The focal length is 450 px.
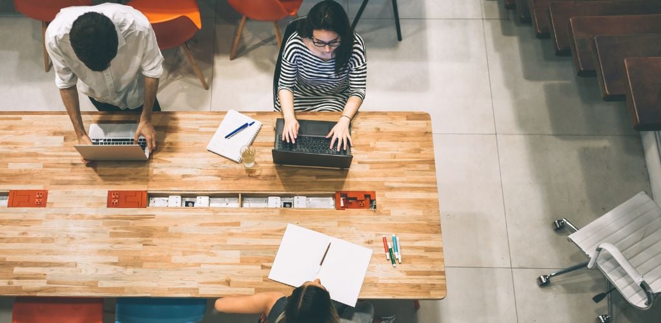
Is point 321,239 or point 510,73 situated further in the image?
point 510,73

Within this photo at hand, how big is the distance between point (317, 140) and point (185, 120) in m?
0.78

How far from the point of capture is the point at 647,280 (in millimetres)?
2656

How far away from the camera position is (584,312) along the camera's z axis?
3150 mm

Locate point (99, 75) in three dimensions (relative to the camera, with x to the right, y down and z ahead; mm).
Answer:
(-1215, -454, 2357)

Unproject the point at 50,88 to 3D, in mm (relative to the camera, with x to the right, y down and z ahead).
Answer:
(-2285, -597, 3648)

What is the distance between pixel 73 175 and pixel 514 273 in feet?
9.60

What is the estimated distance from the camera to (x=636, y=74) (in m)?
2.62

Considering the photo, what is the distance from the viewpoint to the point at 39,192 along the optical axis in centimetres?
235

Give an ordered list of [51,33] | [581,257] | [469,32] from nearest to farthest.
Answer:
[51,33] < [581,257] < [469,32]

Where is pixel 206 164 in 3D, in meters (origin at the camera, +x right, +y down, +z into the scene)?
(-0.67, 0.02, 2.43)

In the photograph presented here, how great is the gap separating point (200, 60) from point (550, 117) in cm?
294

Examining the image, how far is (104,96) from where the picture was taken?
2.53m

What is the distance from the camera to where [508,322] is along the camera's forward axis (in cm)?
314

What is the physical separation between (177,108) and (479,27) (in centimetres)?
270

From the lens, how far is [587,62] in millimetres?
3080

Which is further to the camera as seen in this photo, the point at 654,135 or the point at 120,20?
the point at 654,135

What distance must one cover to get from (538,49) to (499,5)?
0.54 metres

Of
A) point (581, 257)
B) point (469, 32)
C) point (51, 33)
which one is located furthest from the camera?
point (469, 32)

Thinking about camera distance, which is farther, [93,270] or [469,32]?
[469,32]

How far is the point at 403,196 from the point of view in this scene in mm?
2395

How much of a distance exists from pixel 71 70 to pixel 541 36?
324 centimetres

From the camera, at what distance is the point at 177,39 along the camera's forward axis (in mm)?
3150
